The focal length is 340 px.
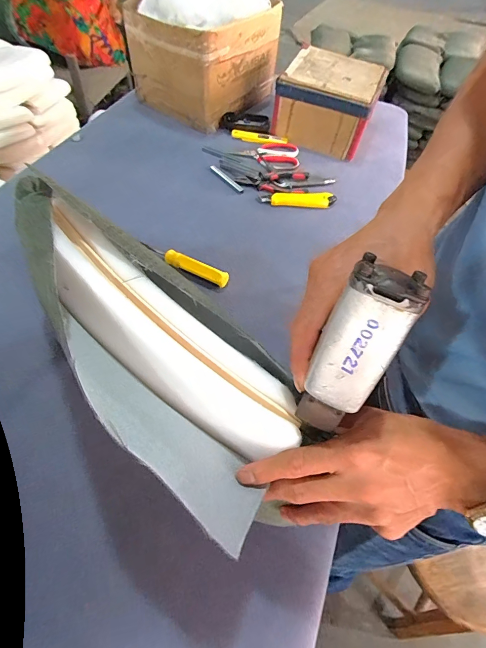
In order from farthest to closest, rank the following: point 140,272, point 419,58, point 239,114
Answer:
point 419,58
point 239,114
point 140,272

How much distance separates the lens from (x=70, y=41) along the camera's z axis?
1632 mm

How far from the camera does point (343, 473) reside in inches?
9.23

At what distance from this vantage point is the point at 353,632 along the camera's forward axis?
882 millimetres

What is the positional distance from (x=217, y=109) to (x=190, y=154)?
0.440ft

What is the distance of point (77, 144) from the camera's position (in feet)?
2.565

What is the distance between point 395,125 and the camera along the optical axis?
93.6 cm

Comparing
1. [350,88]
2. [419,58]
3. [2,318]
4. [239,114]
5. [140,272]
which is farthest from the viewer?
[419,58]

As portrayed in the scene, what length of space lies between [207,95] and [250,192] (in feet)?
0.848

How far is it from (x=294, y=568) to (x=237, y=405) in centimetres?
22.4

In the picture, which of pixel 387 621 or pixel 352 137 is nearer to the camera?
pixel 352 137

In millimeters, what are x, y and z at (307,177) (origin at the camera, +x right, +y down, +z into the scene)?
(137, -314, 730)

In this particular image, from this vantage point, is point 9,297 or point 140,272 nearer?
point 140,272

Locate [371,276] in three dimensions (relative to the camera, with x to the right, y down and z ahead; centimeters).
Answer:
(7.0, -2.6, 18.4)

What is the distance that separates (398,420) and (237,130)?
77.9 cm

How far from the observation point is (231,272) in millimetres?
588

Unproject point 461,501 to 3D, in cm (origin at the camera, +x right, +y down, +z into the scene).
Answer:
(14.9, 12.2, 23.3)

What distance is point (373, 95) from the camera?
28.53 inches

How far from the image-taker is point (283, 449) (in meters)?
0.251

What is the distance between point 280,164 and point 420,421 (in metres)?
0.674

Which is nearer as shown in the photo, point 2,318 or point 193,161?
point 2,318

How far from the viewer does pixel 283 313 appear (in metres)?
0.579

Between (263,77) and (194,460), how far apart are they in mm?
972
